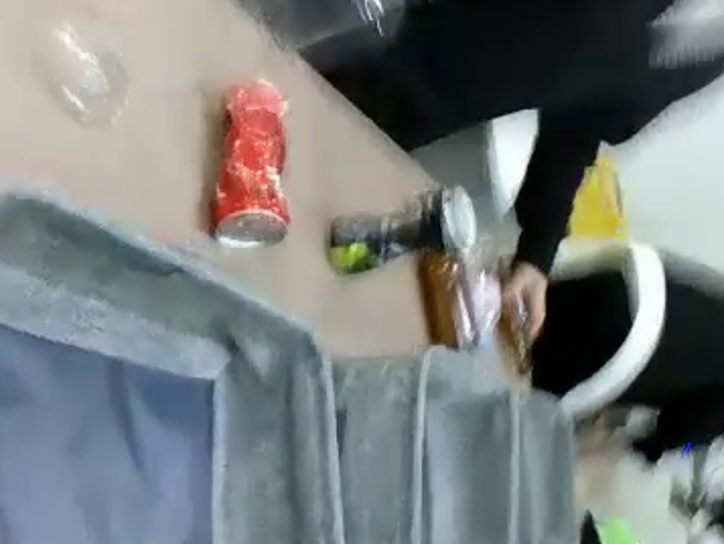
Estimate the distance between the camera and the Pepsi can near 402,232. Reply in plain English.
It's about 25.3 inches away.
How far into the scene is the red can near 250,163, counting from the camera? Reply in plain English.
Depth: 20.3 inches.
What is the Euclidean distance between the red can near 250,163 and the Pepsi can near 402,232? Reply in plain English.
6.9 inches
